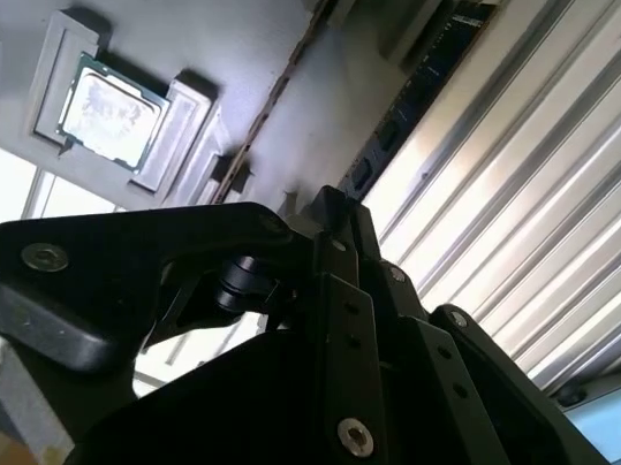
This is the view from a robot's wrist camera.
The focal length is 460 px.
### Distance of pixel <151, 375> from camera < 200 millimeters?
No.

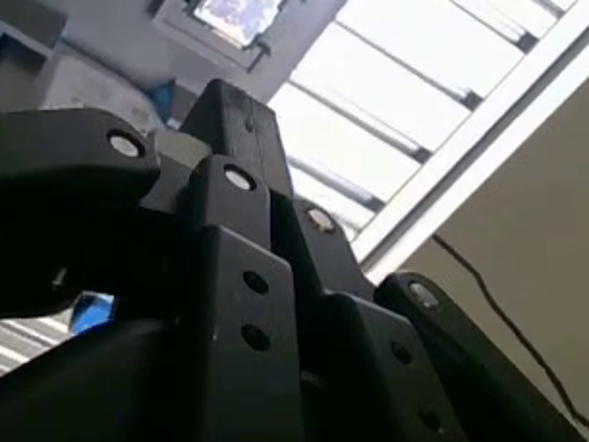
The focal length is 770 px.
### Distance of pixel <572, 303> from camera < 3900 millimeters?
Yes.

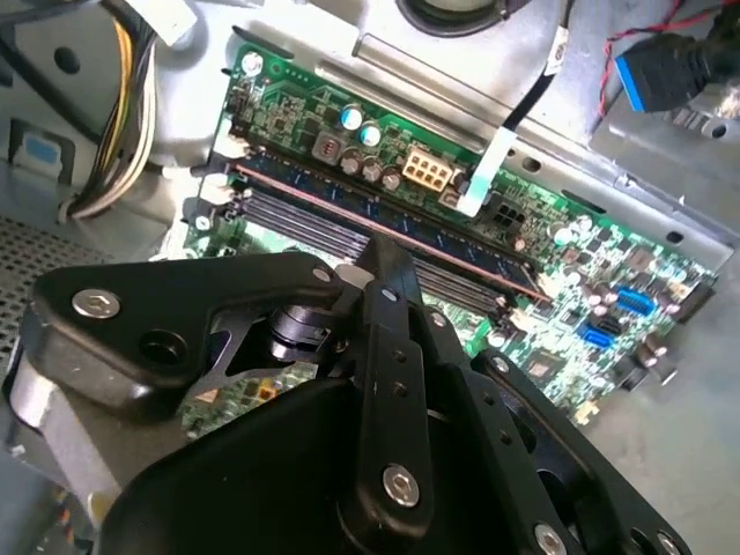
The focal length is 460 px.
### Distance of pixel <456, 496> from camera < 50 millimeters?
No.

